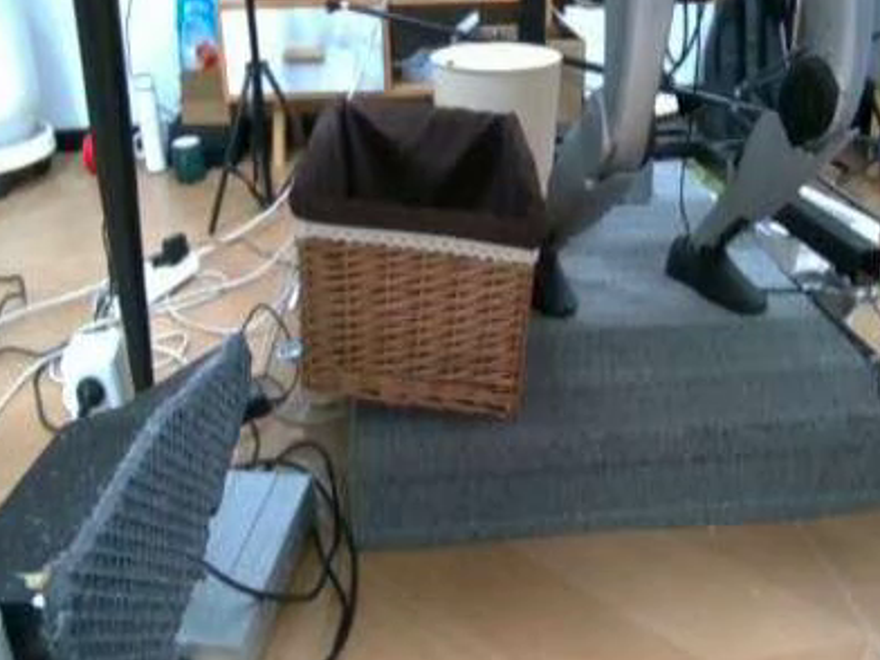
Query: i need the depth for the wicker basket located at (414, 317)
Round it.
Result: roughly 94 centimeters
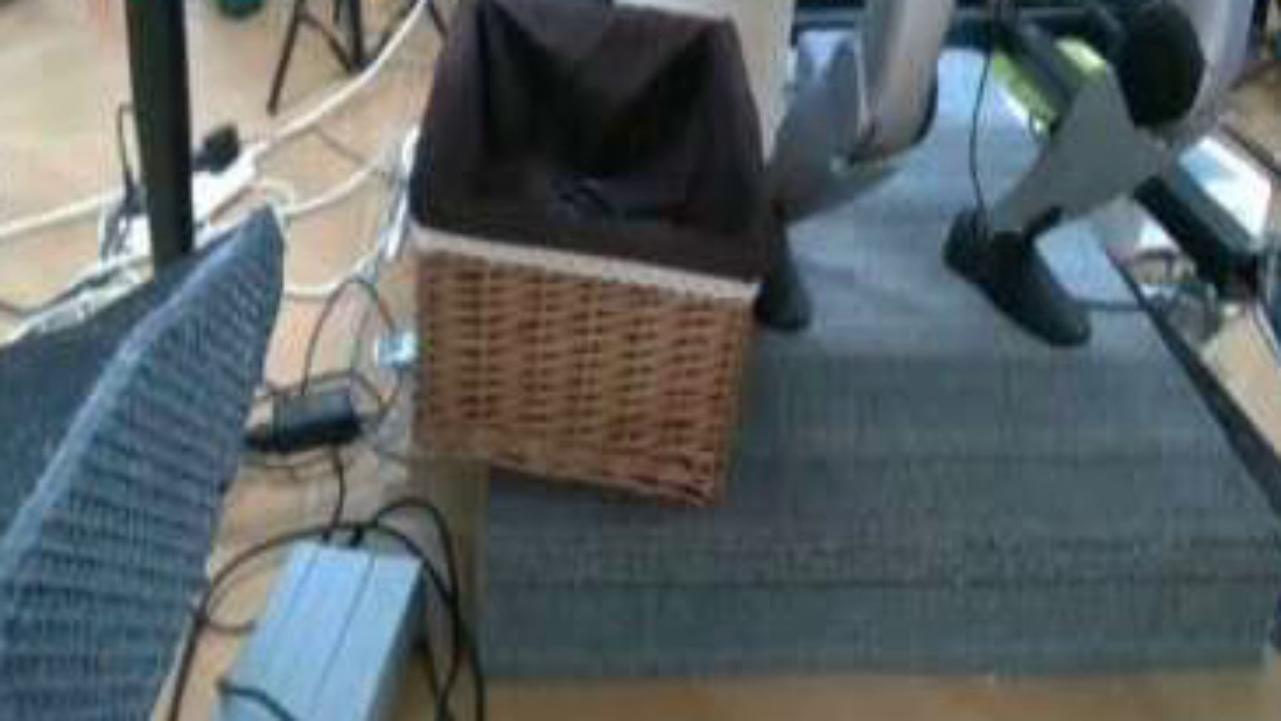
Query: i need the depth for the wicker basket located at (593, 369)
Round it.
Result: roughly 103 centimeters
